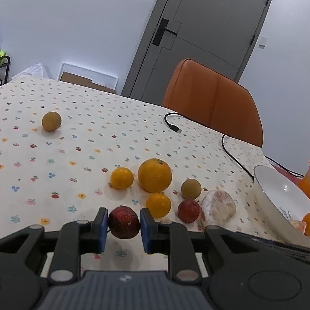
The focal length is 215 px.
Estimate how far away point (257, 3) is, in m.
1.168
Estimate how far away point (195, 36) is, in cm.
140.1
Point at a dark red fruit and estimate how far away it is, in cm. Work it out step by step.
Position in the image: (124, 222)
Opposite edges: (124, 205), (124, 238)
Size in the image = 238 − 205 = 33 px
True size ≈ 2.2 cm
Distance from the camera = focal length × true size / size in the image = 215 × 2.2 / 33 = 14.3 cm
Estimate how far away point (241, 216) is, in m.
0.257
